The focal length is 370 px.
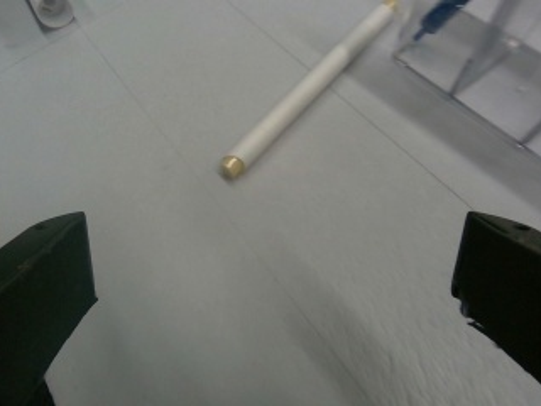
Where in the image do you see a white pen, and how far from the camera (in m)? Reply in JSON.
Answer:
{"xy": [311, 85], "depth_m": 0.202}

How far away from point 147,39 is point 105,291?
0.167m

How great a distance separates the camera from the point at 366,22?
218 millimetres

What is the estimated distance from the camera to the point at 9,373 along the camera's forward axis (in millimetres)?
57

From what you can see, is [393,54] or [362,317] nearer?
[362,317]

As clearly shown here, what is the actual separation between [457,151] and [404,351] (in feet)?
0.332

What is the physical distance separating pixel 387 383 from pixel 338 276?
0.046m

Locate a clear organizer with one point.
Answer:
[523,93]

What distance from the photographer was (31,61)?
237 mm

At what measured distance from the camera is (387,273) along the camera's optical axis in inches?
6.61

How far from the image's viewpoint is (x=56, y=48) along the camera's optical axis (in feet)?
0.790

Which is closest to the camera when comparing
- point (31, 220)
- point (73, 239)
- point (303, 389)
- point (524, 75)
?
point (73, 239)

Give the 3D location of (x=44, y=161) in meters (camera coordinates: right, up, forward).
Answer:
(-0.131, 0.024, 0.202)

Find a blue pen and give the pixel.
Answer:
(437, 12)

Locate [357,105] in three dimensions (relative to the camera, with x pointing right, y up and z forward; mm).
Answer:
(47, 53, 207)

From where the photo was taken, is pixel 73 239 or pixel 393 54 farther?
pixel 393 54

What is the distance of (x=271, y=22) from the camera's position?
0.239 m

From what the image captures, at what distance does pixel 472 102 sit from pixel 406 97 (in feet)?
0.109

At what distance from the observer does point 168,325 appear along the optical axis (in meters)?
0.162

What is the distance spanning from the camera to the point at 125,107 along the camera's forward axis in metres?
0.216
